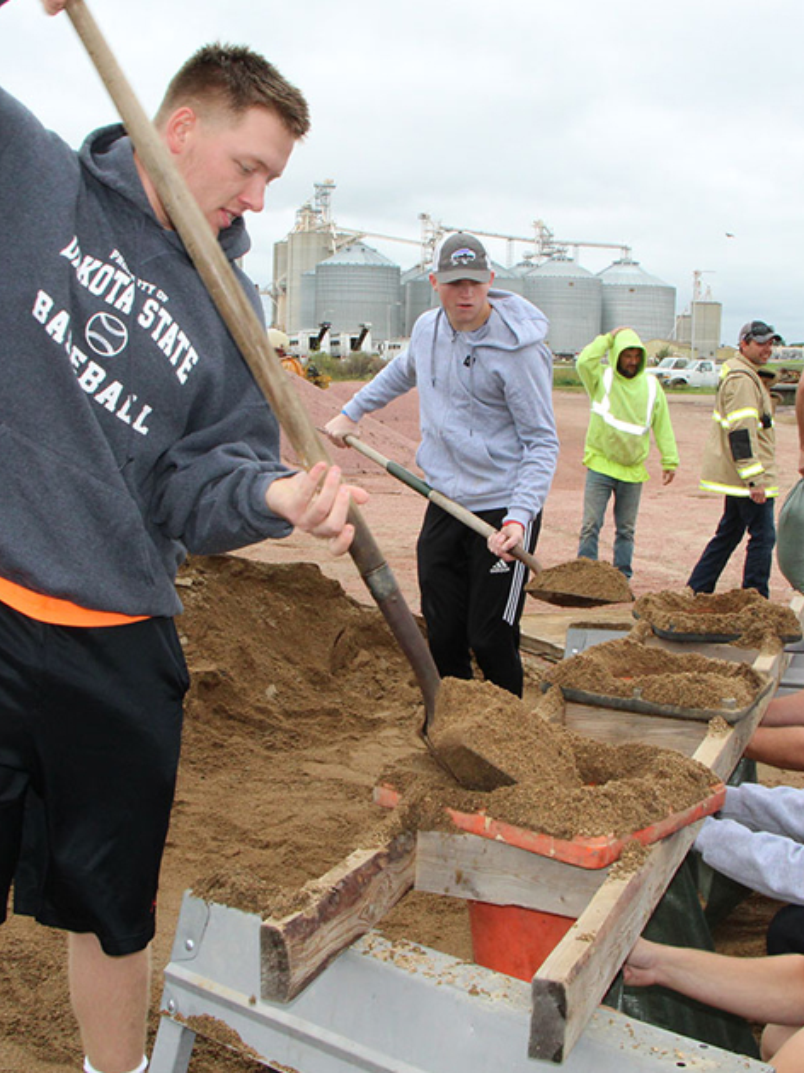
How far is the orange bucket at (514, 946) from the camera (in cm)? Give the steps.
Opposite edges: (467, 905), (571, 926)
Real size ≈ 19.4 cm
Size in pixels = √((571 - 467)² + (926 - 905)²) = 106 px
Focal length ≈ 1140 px
Depth = focal length · real size / size in pixels = 1140 · 19.4 / 106 = 208.6 cm
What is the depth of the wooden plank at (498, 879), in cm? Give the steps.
Opposite edges: (416, 854), (600, 887)
Real size ≈ 31.9 cm
Size in pixels = √((600 - 416)² + (887 - 854)²) = 187 px
Depth = focal length · real size / size in pixels = 1140 · 31.9 / 187 = 194.5 cm
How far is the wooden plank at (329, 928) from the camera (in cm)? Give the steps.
Opposite edges: (260, 977), (416, 836)
Real size ≈ 30.7 cm
Size in pixels = √((416 - 260)² + (977 - 836)²) = 210 px
Depth = focal length · real size / size in pixels = 1140 · 30.7 / 210 = 166.7 cm
